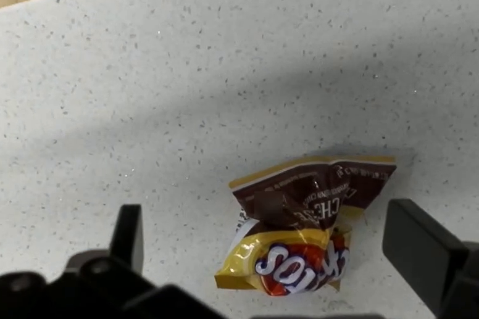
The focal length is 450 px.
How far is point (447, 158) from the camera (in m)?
0.34
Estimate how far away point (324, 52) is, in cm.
31.2
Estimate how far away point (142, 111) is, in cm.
32.6
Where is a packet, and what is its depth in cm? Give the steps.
Location: (302, 198)
Opposite edges: (294, 293), (314, 156)
Size in pixels = √((314 - 294)² + (293 - 156)²) = 138 px
Physical size ≈ 9.6 cm
Depth = focal length × physical size / size in pixels = 450 × 9.6 / 138 = 31.3 cm
